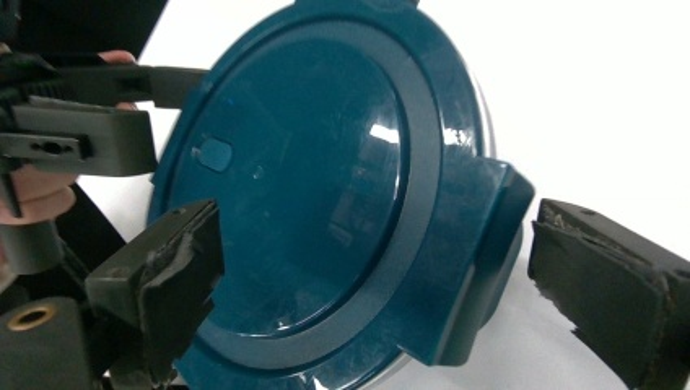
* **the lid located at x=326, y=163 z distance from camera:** 10.4 cm
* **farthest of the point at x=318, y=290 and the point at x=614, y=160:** The point at x=614, y=160
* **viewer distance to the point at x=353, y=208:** 8.9 cm
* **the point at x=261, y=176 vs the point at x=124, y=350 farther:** The point at x=261, y=176
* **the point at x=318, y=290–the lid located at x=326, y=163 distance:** 3.6 cm
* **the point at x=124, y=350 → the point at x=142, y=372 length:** 0.5 cm
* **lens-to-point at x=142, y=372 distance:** 6.2 cm
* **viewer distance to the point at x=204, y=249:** 8.0 cm
